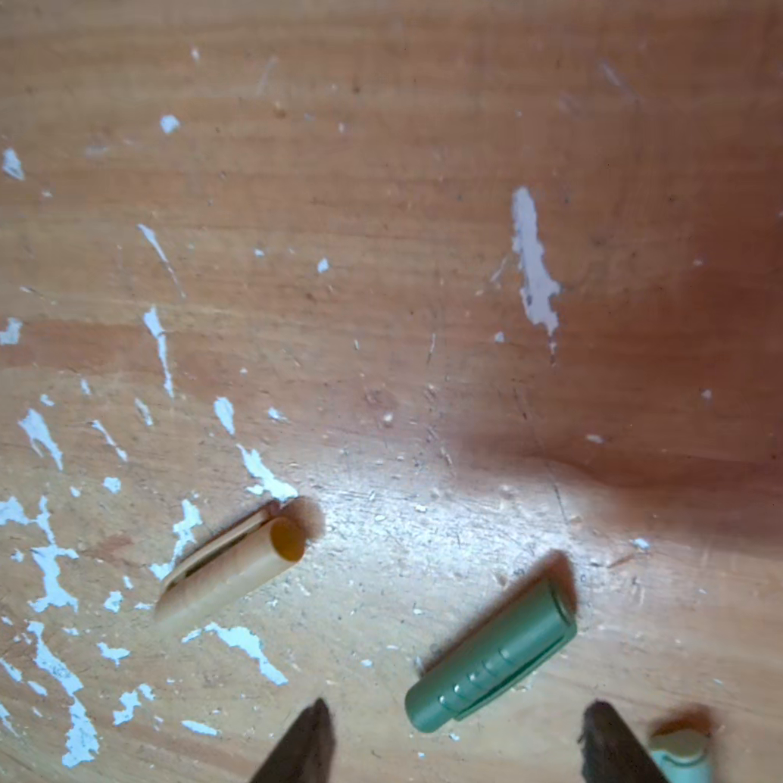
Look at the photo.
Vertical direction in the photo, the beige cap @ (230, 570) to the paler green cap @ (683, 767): down.
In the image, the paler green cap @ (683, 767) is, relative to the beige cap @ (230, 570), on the right.
